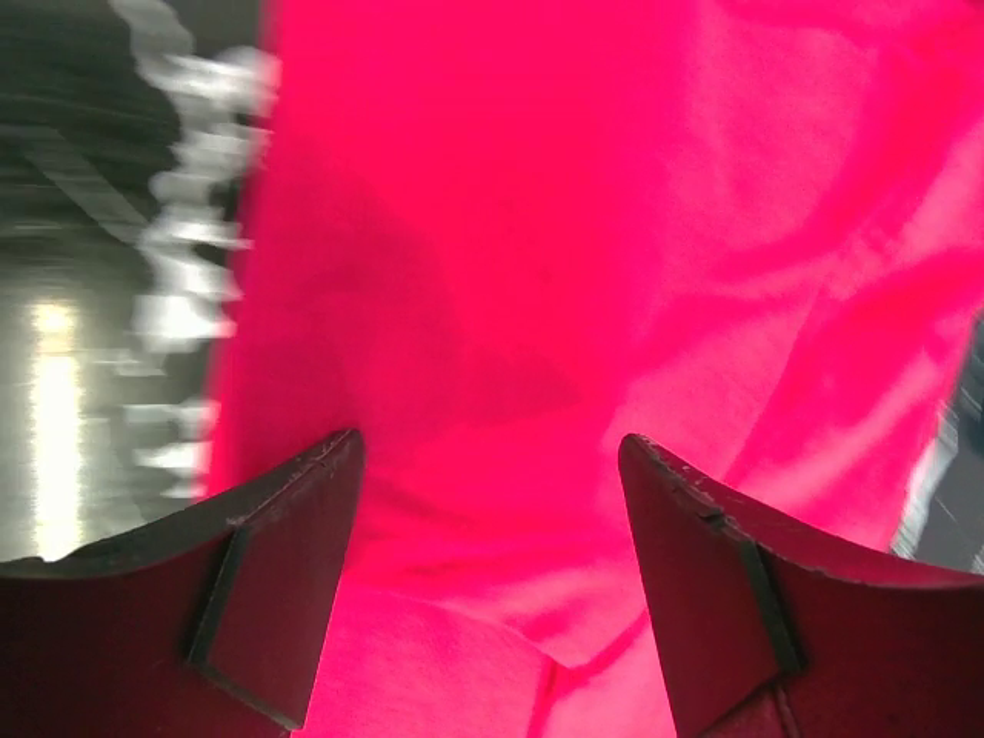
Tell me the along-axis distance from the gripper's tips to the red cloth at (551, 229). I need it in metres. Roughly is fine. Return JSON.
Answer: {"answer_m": 0.05}
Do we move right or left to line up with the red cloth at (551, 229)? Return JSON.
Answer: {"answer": "right"}
